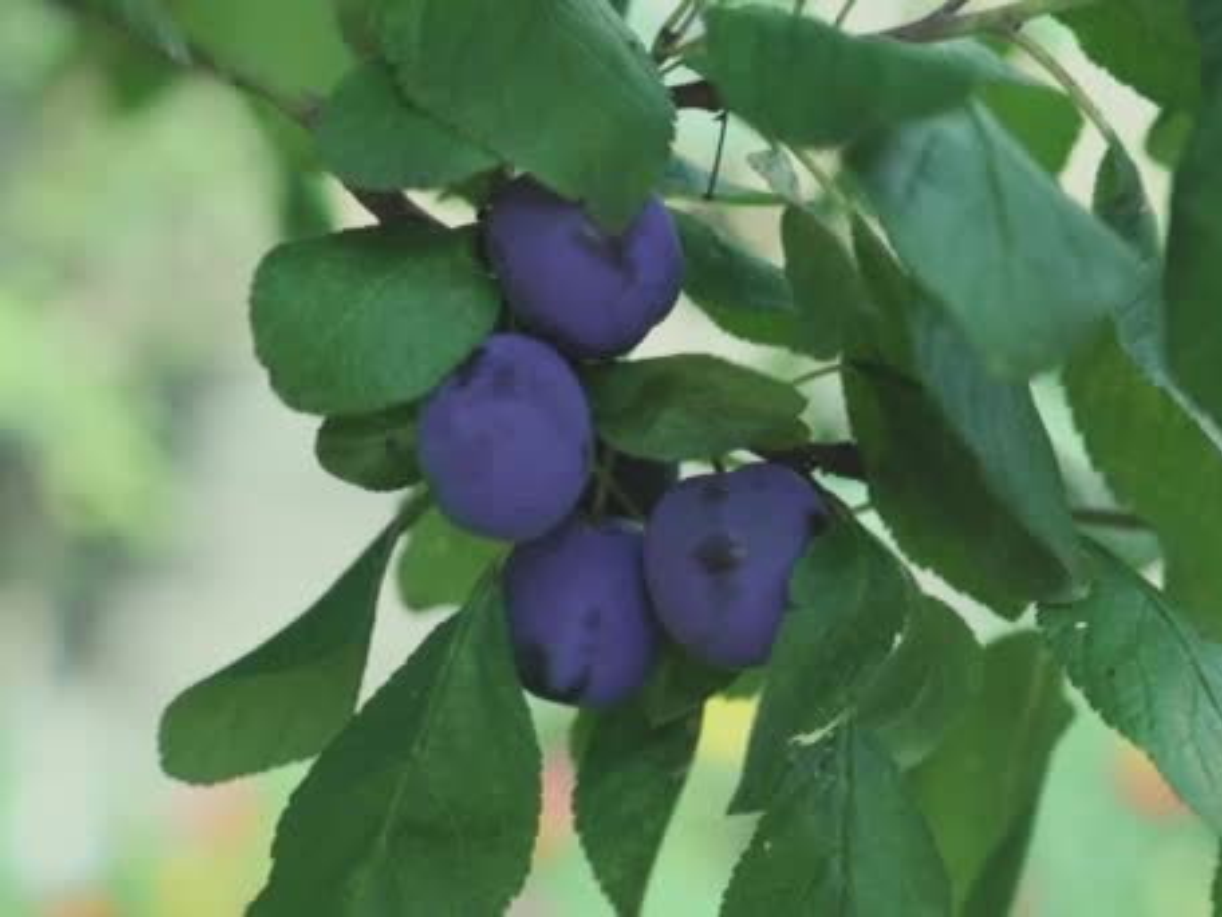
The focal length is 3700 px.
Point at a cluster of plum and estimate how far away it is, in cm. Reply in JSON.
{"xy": [553, 454], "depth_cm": 63.4}
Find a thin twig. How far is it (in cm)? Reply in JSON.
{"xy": [1065, 84], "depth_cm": 65.9}
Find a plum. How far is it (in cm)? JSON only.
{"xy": [507, 441], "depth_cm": 62.2}
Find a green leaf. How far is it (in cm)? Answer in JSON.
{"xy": [1177, 457], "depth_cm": 69.0}
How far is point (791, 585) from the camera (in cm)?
63.9
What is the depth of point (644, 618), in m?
0.663
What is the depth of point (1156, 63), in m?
0.680
